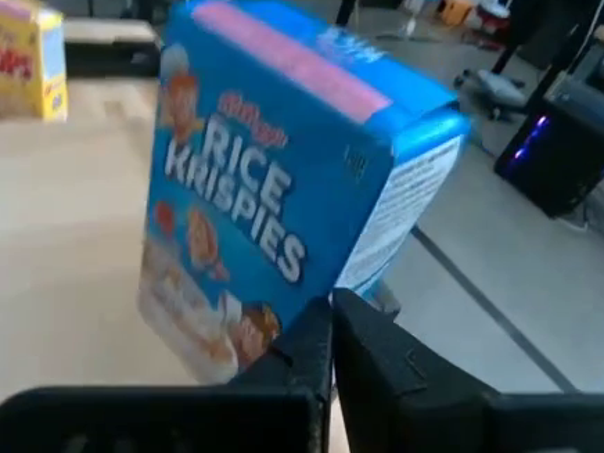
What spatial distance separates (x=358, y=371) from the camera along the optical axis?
3.04 inches

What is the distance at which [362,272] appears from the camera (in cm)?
11.4

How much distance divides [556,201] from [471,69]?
1.611m

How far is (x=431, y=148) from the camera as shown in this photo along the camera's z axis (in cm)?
9.4

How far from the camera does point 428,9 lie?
4.660 meters

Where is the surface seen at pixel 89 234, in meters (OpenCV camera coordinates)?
(-0.098, 0.004, 0.203)

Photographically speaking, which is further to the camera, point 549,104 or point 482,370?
point 549,104

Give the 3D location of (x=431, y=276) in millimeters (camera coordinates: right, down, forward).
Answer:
(524, 202, 1826)

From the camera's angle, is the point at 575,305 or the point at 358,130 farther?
the point at 575,305

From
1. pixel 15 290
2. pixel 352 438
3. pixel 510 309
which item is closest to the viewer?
pixel 352 438

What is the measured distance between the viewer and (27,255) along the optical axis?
185mm

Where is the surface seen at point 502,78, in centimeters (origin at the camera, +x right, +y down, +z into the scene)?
(156.7, -116.2, 353.4)

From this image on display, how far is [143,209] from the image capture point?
22.6 cm

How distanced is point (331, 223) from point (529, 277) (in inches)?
85.64

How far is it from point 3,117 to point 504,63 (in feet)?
12.764

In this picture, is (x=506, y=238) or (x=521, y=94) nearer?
(x=506, y=238)

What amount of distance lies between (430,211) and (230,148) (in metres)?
2.158

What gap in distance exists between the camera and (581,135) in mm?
2310

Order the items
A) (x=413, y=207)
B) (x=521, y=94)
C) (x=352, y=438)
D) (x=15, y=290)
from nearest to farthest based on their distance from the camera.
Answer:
(x=352, y=438) → (x=413, y=207) → (x=15, y=290) → (x=521, y=94)

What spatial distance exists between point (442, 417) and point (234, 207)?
85 mm

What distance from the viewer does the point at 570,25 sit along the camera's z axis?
325.0 cm

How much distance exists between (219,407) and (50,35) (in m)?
0.471

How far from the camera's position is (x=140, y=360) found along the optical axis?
0.549 ft
